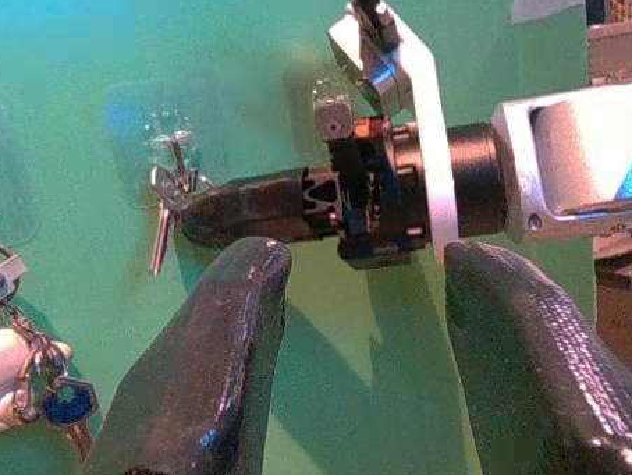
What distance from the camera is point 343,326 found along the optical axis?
0.326 meters

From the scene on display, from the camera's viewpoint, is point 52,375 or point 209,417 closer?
point 209,417

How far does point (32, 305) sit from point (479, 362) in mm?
208

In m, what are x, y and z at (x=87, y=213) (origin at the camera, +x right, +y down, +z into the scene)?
(-0.099, -0.010, 0.244)

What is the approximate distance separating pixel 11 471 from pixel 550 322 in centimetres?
24.6

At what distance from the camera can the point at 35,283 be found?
236 mm

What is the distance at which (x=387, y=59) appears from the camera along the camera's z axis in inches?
8.99

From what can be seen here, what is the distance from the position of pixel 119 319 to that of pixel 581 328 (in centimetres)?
22.5

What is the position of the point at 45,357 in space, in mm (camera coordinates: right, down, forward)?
(-107, 47, 225)

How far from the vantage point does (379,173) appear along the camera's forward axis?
210 millimetres

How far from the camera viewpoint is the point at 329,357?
1.065 ft

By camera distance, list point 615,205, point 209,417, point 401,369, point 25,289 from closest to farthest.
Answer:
point 209,417 < point 615,205 < point 25,289 < point 401,369

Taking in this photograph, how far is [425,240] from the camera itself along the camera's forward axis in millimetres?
218

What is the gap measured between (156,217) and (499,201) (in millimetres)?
151

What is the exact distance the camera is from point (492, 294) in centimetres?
8.2

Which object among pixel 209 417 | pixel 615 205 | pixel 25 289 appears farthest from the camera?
pixel 25 289

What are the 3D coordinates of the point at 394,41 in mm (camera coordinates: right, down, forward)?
(32, -79, 225)

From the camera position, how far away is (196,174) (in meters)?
0.268

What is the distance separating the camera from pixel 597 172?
0.204m

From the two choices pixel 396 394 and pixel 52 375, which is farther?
pixel 396 394

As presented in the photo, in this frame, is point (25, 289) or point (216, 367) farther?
point (25, 289)

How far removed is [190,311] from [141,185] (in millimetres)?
192

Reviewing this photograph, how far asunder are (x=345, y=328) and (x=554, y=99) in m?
0.172
